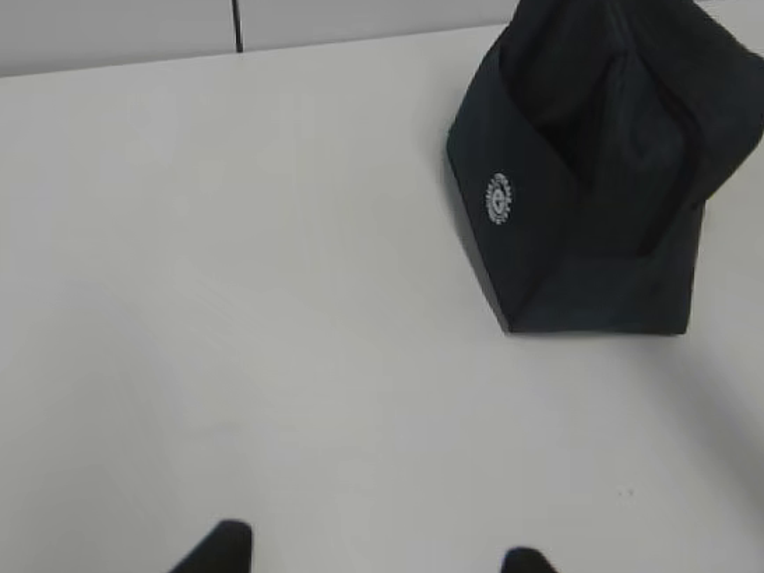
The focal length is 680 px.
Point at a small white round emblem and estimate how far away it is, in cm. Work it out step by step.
Position in the image: (499, 194)
Edges: (500, 173), (500, 224)
Apparent size = 224 - 173 = 51 px
Real size ≈ 3.3 cm
Depth = focal length · real size / apparent size = 680 · 3.3 / 51 = 44.0 cm
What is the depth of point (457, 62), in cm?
70.4
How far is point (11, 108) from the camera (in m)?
0.594
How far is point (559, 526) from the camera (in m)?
0.356
